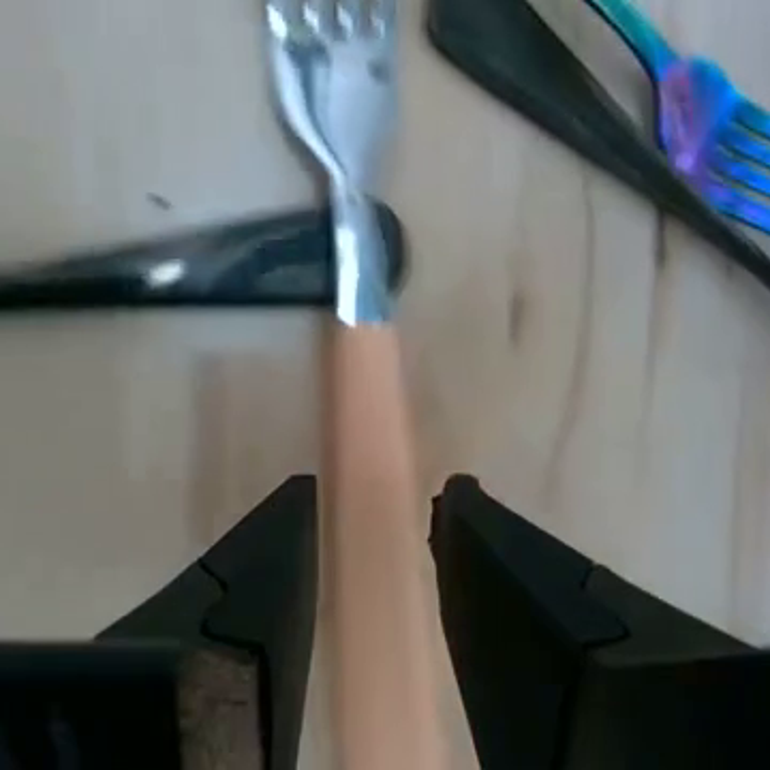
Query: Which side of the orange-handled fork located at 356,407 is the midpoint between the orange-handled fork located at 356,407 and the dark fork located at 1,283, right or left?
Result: left
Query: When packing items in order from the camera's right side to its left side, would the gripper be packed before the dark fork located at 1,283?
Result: yes
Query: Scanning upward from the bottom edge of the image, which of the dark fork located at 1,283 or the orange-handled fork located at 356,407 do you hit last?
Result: the dark fork
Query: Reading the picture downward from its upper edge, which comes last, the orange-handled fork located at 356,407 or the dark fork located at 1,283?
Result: the orange-handled fork
